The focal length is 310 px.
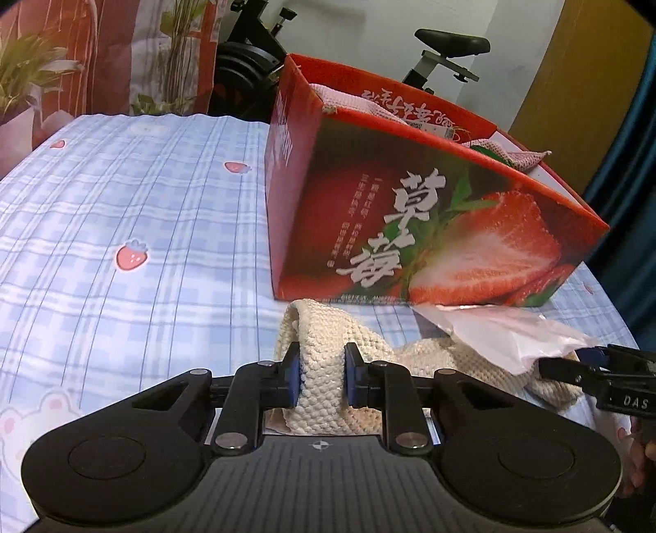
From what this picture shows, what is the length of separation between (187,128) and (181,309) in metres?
0.303

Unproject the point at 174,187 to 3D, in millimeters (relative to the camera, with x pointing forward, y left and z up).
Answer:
(255, 139, 84)

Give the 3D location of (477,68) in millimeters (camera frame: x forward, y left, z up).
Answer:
(873, -609, 817)

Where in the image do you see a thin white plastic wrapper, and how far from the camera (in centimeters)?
(504, 332), 18.7 centimeters

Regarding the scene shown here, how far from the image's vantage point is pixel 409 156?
0.435 ft

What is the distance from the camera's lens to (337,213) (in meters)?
0.152

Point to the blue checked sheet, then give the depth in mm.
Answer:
(123, 213), 215 mm

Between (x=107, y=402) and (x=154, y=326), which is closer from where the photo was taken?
(x=107, y=402)

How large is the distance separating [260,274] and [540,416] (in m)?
0.186

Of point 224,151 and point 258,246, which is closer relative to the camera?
point 258,246

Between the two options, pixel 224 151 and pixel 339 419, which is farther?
pixel 224 151

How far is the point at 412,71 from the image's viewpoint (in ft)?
2.571

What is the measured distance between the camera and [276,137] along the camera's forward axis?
0.782 feet

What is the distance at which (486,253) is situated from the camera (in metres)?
0.193

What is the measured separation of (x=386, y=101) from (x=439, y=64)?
1005mm

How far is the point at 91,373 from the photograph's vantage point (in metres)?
0.127

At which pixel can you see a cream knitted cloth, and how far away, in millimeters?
(324, 324), 141 millimeters

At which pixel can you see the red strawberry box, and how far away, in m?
(410, 230), 0.168 m

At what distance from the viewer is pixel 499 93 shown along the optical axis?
752mm

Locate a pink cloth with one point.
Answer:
[369, 109]

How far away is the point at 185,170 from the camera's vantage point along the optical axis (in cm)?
27.8

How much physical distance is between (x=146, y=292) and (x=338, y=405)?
14.0 cm
